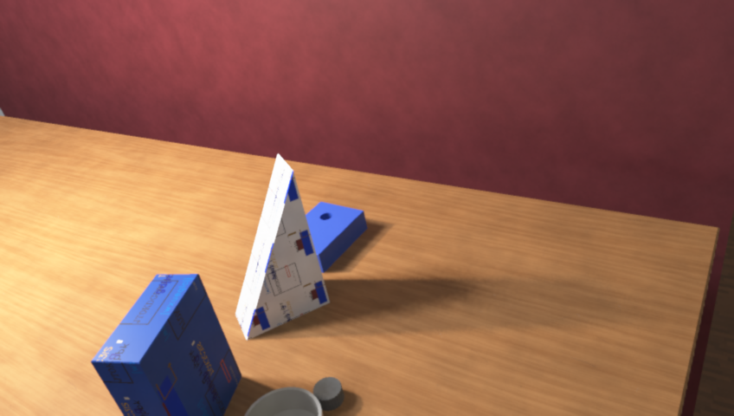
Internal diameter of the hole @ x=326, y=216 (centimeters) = 1.7
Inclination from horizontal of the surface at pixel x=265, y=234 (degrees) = 60
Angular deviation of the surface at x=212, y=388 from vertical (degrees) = 0
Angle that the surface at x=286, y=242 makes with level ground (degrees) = 90
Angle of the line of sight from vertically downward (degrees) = 58
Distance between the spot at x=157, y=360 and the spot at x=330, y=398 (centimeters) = 16.0
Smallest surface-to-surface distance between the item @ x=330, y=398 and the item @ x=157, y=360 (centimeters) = 8.7
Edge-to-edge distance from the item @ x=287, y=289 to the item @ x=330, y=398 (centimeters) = 11.3
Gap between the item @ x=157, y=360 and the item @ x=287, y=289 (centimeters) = 4.9
